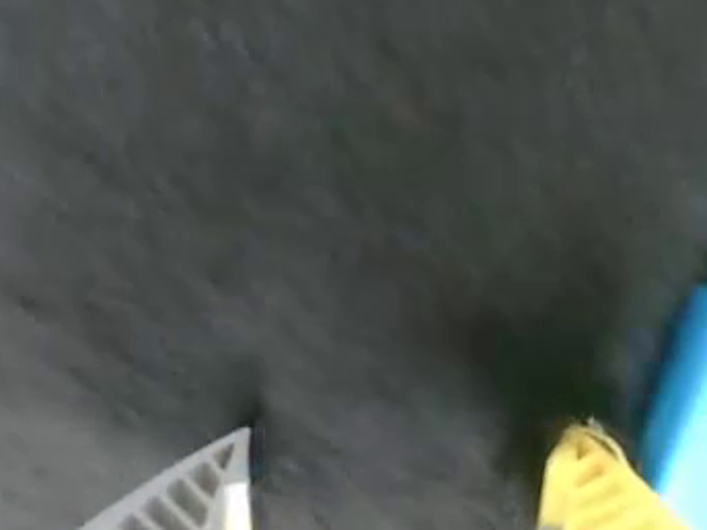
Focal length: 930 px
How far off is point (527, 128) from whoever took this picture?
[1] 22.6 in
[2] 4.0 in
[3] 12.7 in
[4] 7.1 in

[2]

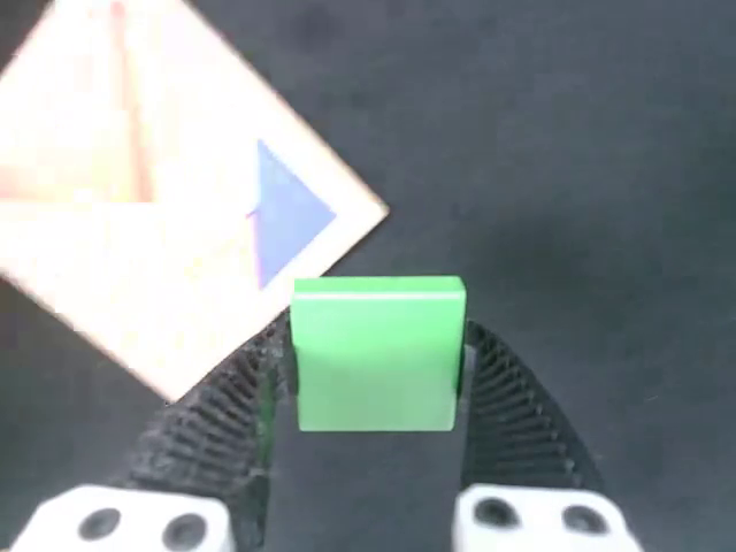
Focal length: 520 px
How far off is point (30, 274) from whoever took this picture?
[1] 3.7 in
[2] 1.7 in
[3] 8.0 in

[3]

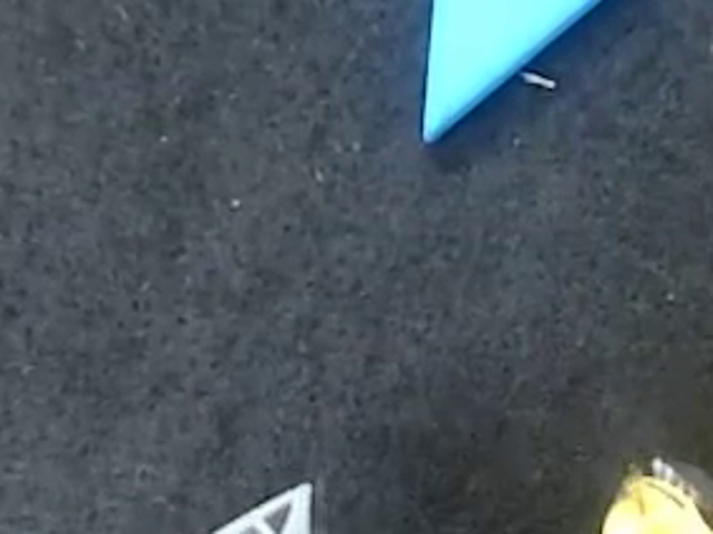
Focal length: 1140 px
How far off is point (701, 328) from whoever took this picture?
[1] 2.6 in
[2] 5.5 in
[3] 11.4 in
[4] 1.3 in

[2]

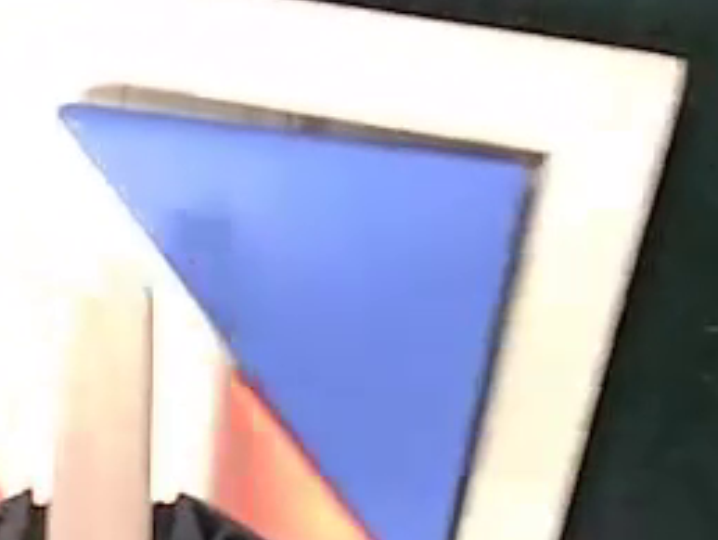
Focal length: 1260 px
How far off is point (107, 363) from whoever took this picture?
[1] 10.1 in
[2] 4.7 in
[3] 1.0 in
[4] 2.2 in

[2]

